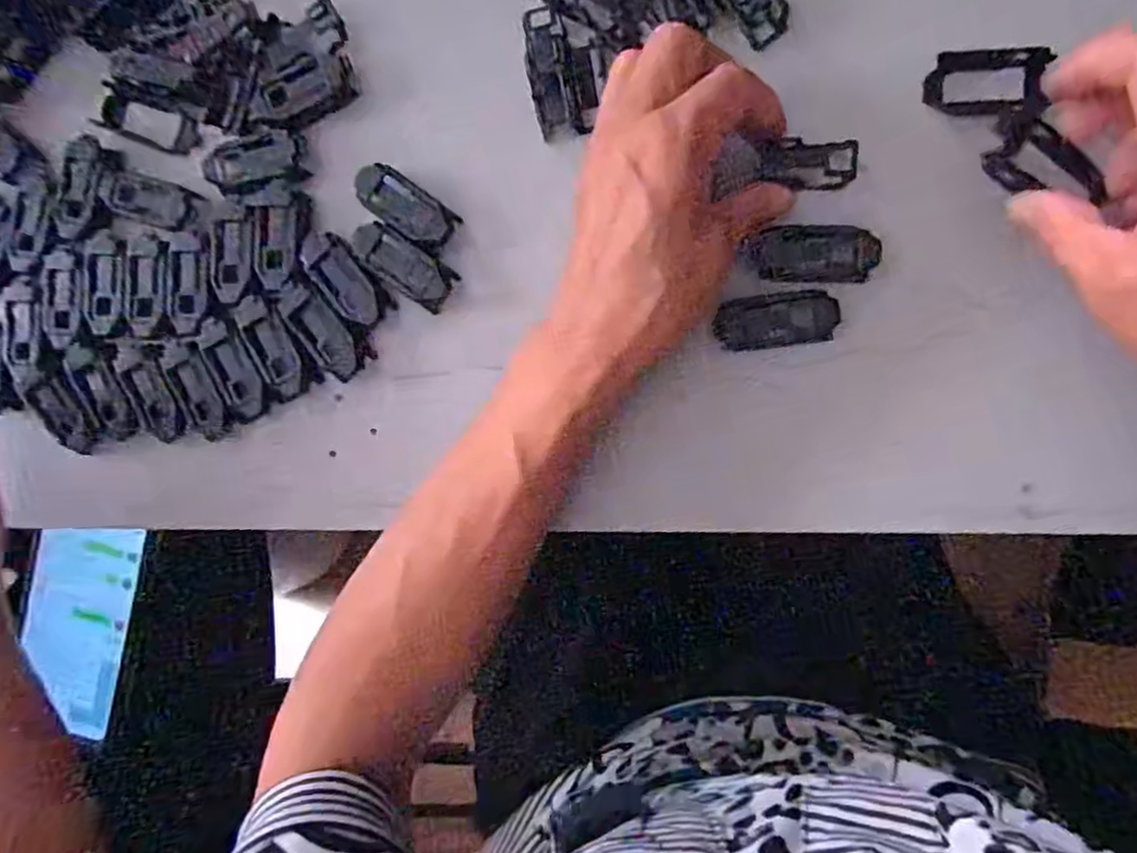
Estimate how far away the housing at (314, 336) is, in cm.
32.3
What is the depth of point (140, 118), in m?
0.332
